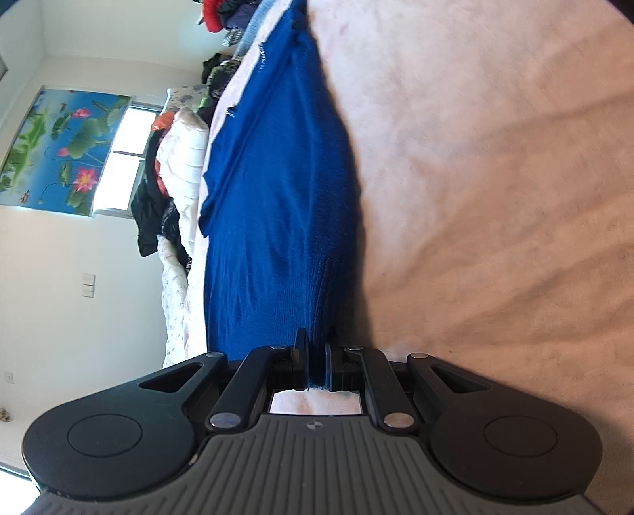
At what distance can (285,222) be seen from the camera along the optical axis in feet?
0.775

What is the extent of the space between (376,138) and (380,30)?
0.097 meters

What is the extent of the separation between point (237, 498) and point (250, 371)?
4.5cm

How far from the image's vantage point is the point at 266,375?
0.079 meters

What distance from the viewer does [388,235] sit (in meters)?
0.137

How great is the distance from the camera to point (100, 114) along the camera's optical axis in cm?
183.8

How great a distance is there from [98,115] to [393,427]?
2960 mm

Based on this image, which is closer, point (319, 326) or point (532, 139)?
point (532, 139)

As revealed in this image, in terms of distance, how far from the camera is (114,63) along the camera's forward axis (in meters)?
1.897

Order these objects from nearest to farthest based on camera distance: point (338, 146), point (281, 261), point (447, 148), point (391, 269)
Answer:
1. point (447, 148)
2. point (391, 269)
3. point (338, 146)
4. point (281, 261)

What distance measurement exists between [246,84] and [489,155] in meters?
0.528

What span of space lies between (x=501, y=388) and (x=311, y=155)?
18.8cm

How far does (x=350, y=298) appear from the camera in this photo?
0.153 meters

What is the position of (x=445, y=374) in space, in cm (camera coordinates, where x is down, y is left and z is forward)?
(3.3, -3.9, 7.7)

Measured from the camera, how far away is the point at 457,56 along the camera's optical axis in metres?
0.103

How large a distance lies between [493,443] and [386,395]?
0.099 feet

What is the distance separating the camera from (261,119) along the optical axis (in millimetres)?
339

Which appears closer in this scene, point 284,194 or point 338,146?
point 338,146

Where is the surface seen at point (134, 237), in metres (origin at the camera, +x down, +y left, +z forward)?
(-0.205, 1.368, 1.927)

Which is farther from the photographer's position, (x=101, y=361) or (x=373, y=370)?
(x=101, y=361)

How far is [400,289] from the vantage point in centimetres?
12.7

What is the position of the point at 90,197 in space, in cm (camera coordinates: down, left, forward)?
(-52.1, 174.4, 176.3)

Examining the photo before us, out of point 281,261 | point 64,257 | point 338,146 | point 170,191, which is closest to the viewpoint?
point 338,146
